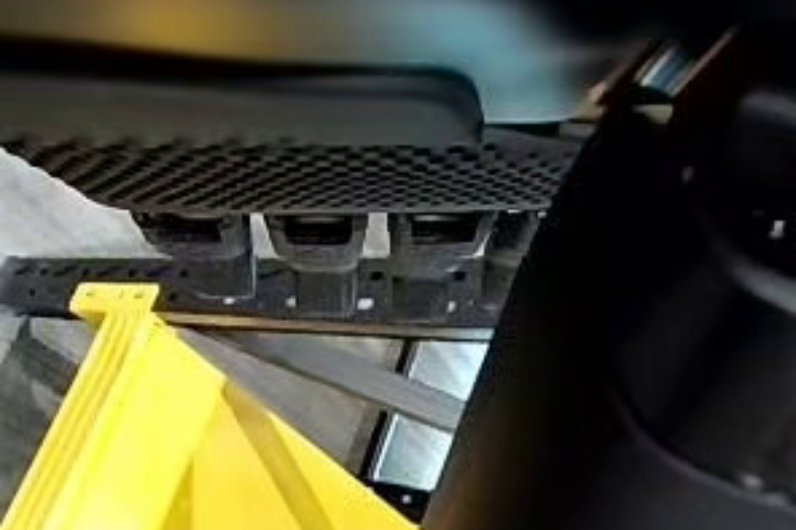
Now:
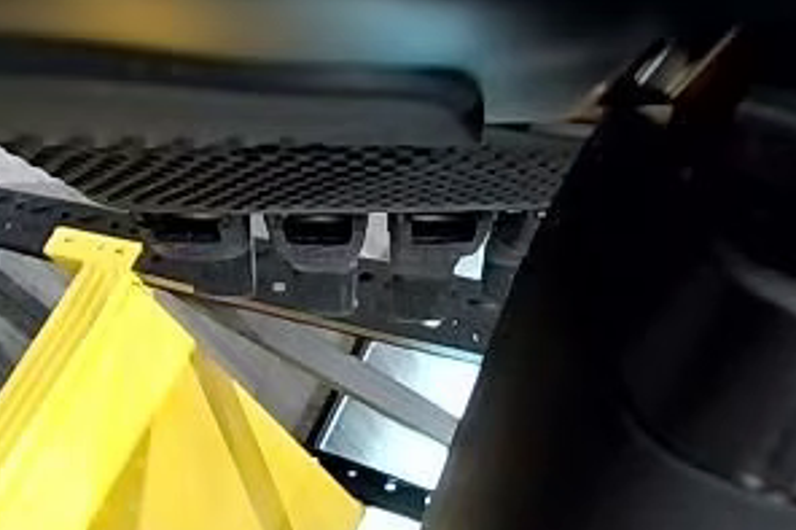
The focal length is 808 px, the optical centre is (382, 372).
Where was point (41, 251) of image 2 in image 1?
[67, 310]
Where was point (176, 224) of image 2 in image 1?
on the gripper
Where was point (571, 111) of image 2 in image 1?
on the gripper
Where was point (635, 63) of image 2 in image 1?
on the gripper
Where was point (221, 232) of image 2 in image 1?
on the gripper
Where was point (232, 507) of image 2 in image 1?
out of view
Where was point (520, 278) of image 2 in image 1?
on the gripper
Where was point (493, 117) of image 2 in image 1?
on the gripper
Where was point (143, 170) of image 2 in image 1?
on the gripper
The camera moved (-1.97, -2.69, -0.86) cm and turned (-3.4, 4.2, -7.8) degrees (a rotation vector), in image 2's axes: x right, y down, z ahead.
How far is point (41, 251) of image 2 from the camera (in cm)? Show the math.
In image 1: (67, 310)
Lens distortion: small
Corrected for the turn = (67, 310) rotated by (3.4, -4.2, 7.8) degrees = (9, 211)
Parallax in y = 211 - 251 = -40 px
Pixels from centre = 211 - 372 = -161 px
Depth = (focal length × move down - pixels from centre × move ahead) / parallax = (808 × (-2.69) - (-161) × (-0.86)) / (-40) = (-2173.52 - 138.46) / (-40) = -2311.98 / (-40) = 57.8 cm
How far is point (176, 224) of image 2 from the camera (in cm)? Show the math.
In image 1: it moves with the camera, so can't triangulate
Depth by eye ≈ 14.4 cm
